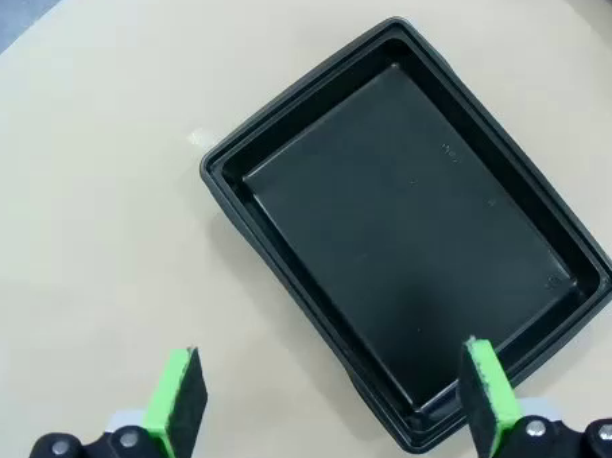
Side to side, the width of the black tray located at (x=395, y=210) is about 13 cm.
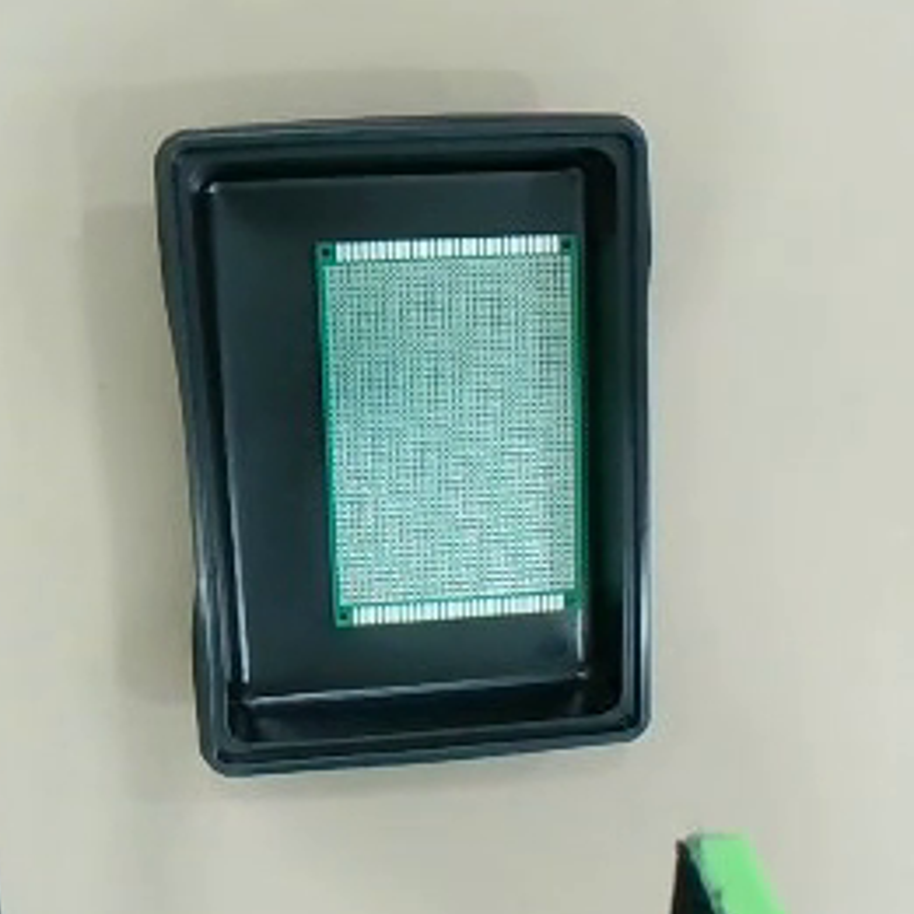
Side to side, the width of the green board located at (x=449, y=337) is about 8 cm.
